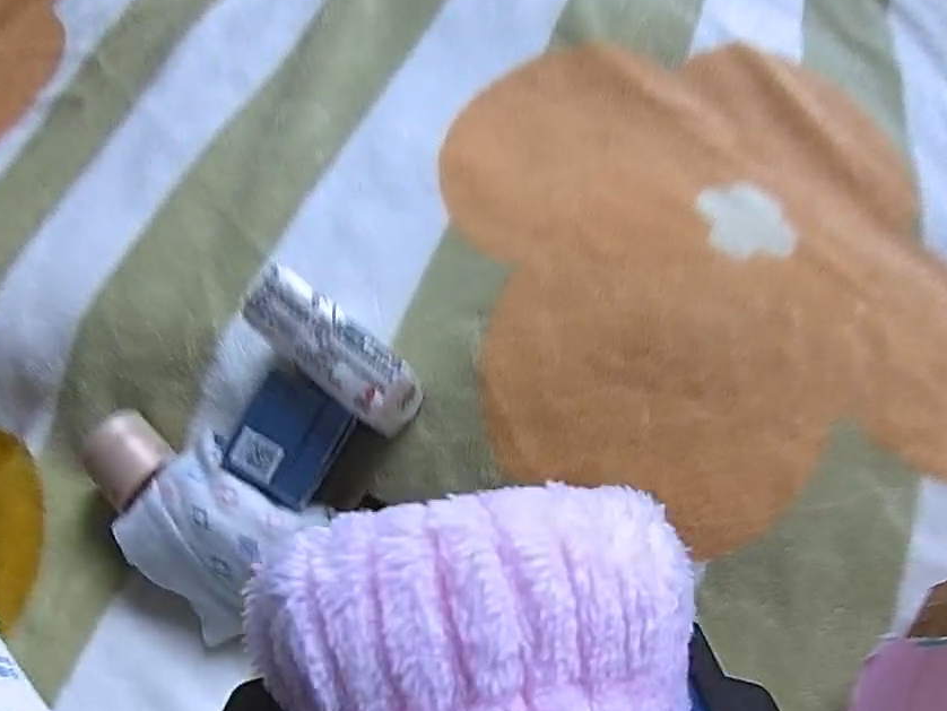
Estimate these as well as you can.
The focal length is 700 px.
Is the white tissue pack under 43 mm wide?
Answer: Yes.
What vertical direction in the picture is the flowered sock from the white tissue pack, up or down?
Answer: Down.
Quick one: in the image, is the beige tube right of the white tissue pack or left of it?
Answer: Left.
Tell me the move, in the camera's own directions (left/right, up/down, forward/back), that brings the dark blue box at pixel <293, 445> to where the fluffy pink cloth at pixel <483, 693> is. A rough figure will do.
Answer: 69 mm to the right, 32 mm down, 153 mm back.
